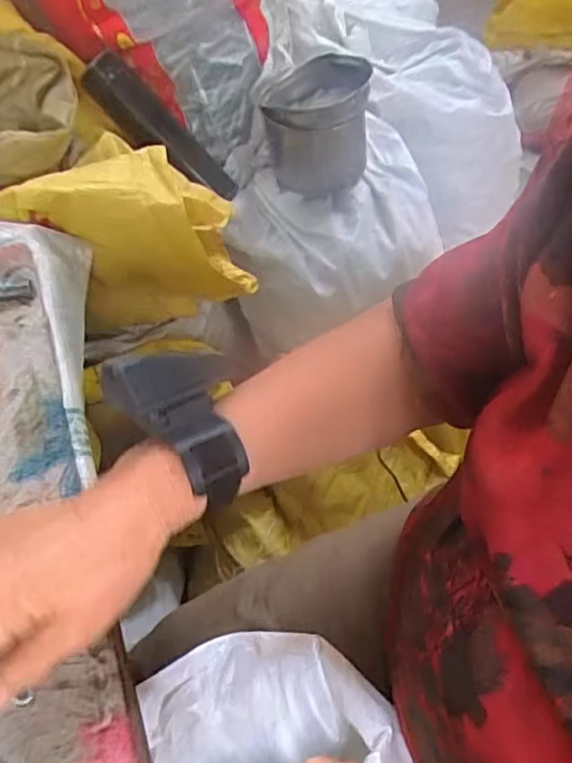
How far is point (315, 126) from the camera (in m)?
0.764
